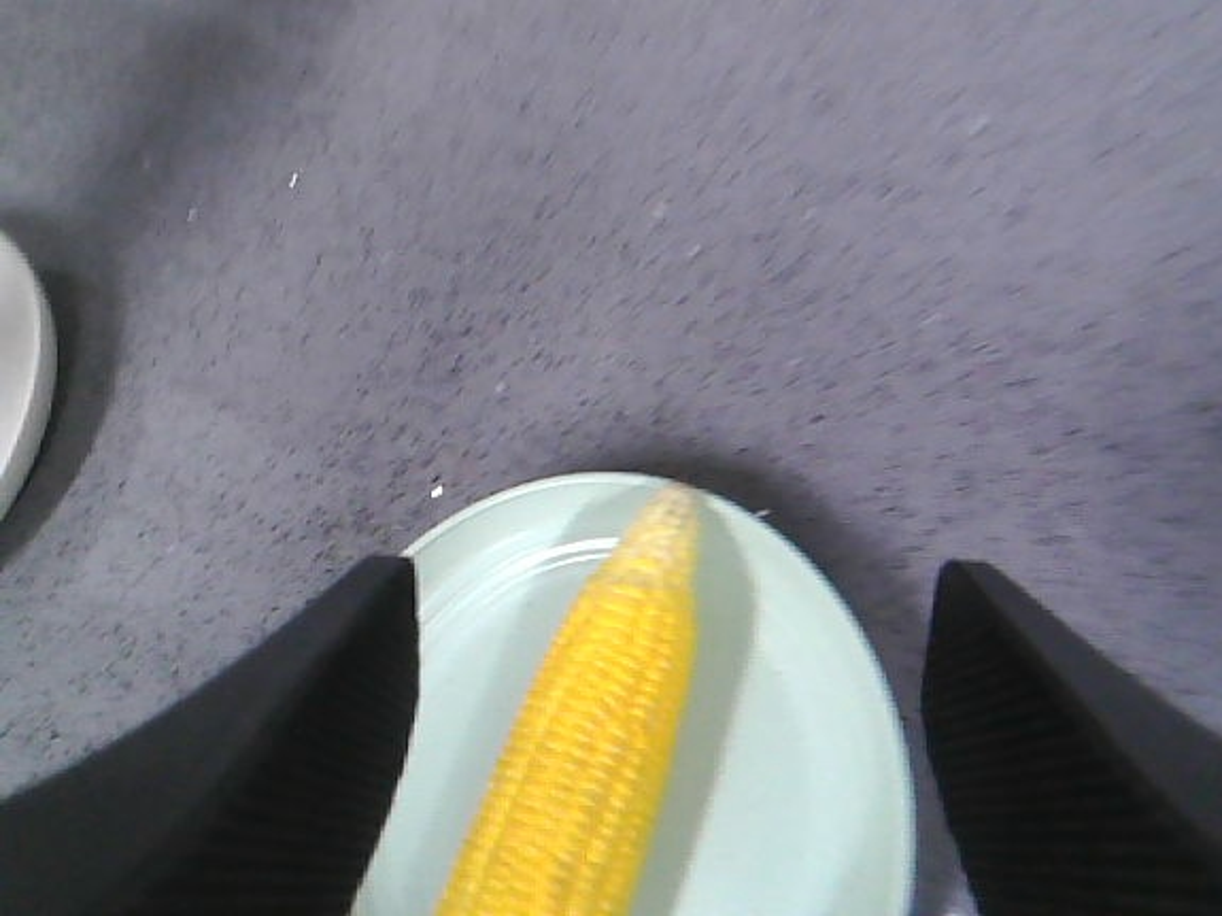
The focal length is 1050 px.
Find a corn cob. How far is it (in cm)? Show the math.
Pixel: (555, 846)
Endpoints: (532, 689), (671, 746)
Size in the image = sqrt((671 - 532)**2 + (746 - 689)**2) = 150 px
Actual size ~ 4.2 cm
Depth = focal length * actual size / size in the image = 1050 * 4.2 / 150 = 29.4 cm
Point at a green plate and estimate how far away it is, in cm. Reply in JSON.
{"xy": [787, 819], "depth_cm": 30.3}
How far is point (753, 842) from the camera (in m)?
0.304
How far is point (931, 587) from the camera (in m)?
0.325
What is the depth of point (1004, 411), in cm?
34.0
